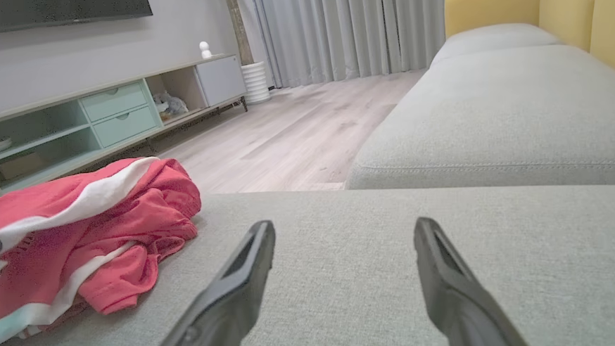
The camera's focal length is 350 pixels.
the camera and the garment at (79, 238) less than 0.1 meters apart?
no
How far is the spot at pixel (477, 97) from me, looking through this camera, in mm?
683 millimeters
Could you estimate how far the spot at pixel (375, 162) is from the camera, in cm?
58.5 centimeters
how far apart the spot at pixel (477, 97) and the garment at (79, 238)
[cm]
68.8 centimeters
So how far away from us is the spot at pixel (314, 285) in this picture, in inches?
10.2 inches
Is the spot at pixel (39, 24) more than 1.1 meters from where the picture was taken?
yes
